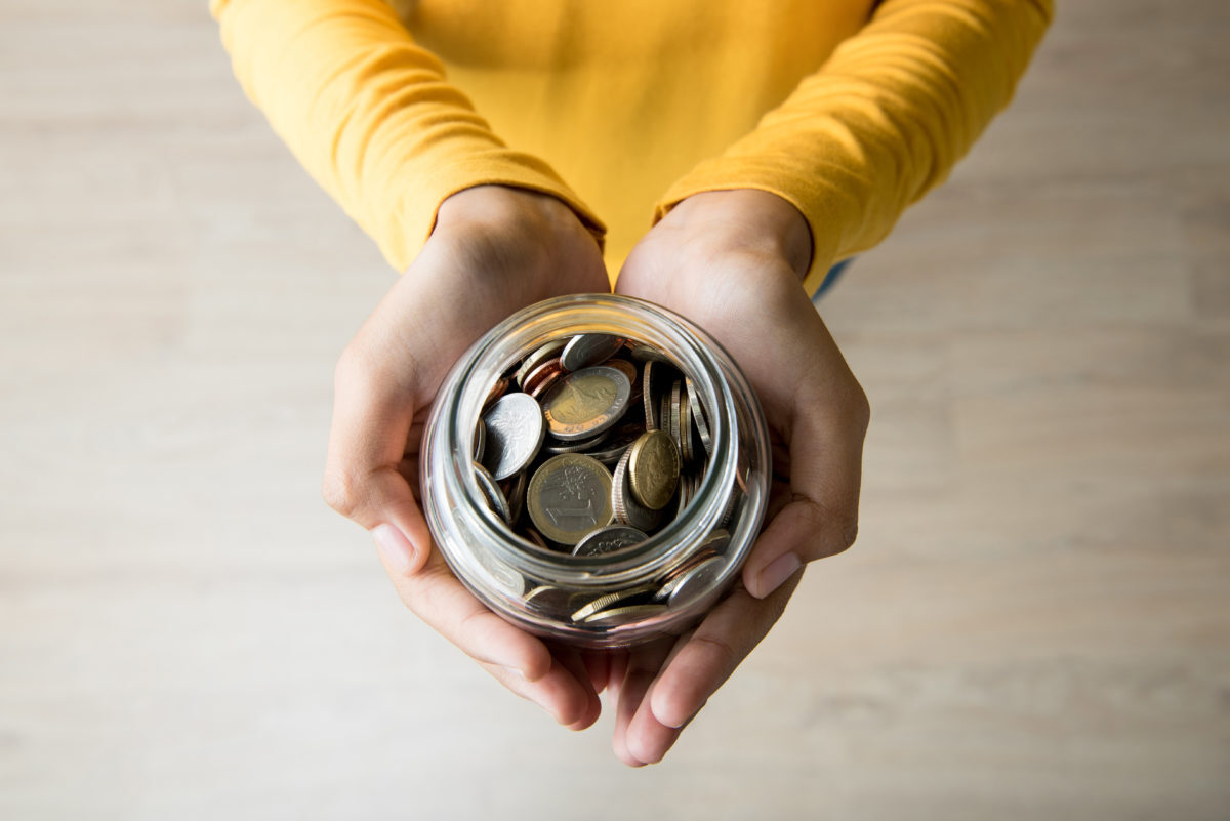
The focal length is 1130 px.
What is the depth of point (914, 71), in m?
0.36
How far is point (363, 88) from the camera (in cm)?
35.1
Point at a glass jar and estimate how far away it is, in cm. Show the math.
Location: (629, 572)
Edges: (420, 456), (763, 518)
Apparent span = sqrt((763 - 420)**2 + (518 - 456)**2) = 349 px
Actual span ~ 9.0 cm
Distance from the camera = focal length * actual span / apparent span = 1130 * 9.0 / 349 = 29.1 cm
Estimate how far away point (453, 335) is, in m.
0.33
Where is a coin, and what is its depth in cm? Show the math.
Location: (570, 497)
Edges: (547, 537), (591, 458)
Apparent span = sqrt((591 - 547)**2 + (537 - 458)**2) = 90 px
Actual span ~ 2.5 cm
Distance from the camera = focal length * actual span / apparent span = 1130 * 2.5 / 90 = 31.4 cm
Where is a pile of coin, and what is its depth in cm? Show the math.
Location: (599, 464)
Edges: (555, 339), (651, 612)
Apparent span = sqrt((651 - 555)**2 + (612 - 339)**2) = 289 px
Actual span ~ 7.9 cm
Distance from the camera = focal length * actual span / apparent span = 1130 * 7.9 / 289 = 30.9 cm
